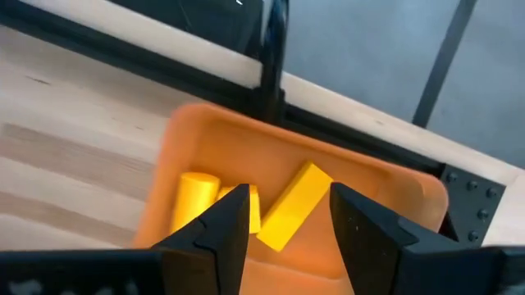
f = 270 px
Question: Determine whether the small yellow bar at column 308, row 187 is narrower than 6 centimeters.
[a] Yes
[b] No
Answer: [a] Yes

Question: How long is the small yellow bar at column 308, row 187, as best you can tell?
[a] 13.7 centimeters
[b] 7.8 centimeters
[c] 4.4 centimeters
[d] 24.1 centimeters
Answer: [b] 7.8 centimeters

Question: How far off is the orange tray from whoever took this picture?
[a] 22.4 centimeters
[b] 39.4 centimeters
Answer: [a] 22.4 centimeters

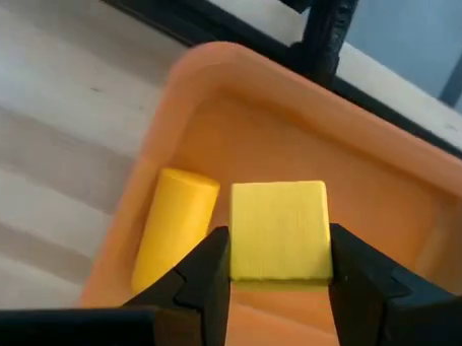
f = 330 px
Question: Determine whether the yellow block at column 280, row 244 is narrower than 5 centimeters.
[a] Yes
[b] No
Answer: [a] Yes

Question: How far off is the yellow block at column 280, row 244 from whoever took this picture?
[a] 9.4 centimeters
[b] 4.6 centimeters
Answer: [a] 9.4 centimeters

